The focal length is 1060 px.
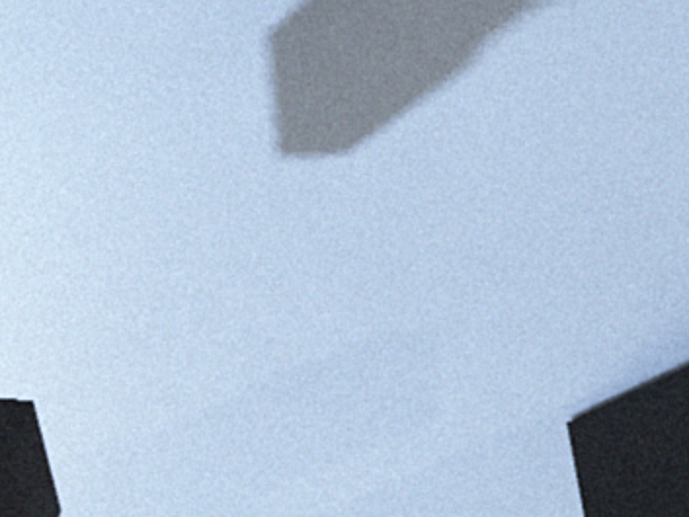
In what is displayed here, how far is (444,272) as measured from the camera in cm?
18.3

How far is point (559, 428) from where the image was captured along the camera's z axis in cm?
20.4

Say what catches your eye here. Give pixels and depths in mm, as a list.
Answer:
- block (688,504): 172 mm

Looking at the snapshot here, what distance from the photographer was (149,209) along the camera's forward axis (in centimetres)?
17.8

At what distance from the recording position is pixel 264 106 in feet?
0.544

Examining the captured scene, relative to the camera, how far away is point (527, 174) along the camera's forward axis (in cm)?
17.1

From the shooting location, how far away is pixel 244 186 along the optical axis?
0.175 m

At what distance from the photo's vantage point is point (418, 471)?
8.36 inches
